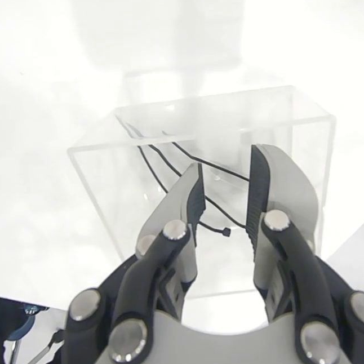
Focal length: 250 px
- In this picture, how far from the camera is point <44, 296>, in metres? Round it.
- The distance from the camera to point <44, 296> is 0.22 m.
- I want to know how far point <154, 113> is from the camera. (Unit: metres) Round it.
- From where the picture was taken, point <154, 113> is about 0.13 m away.
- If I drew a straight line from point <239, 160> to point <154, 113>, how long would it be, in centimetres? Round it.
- Point <239, 160> and point <154, 113> are 5 cm apart.
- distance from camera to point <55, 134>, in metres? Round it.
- The camera is separated from point <55, 134> by 0.14 m.
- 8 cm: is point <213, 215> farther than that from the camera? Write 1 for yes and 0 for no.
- 1
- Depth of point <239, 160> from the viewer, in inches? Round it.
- From the lens, point <239, 160> is about 5 in away.
